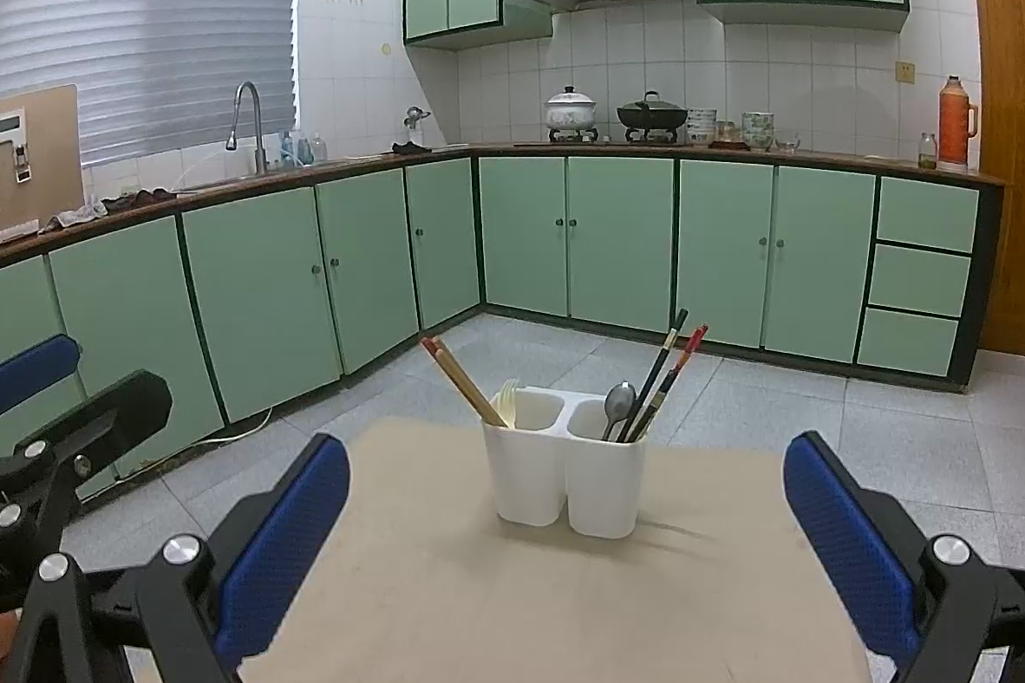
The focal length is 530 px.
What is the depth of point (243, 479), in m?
1.261
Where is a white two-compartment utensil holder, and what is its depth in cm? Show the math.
Location: (548, 462)
Endpoints: (487, 452), (641, 471)
Size in the image = sqrt((641 - 487)**2 + (471 - 452)**2) = 155 px
True size ~ 14.2 cm
Distance from the camera = focal length * true size / size in the image = 530 * 14.2 / 155 = 48.6 cm
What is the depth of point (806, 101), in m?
2.041
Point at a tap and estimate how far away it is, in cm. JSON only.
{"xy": [250, 87], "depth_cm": 163.2}
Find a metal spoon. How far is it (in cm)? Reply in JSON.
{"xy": [620, 396], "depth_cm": 50.2}
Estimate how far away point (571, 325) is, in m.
2.351
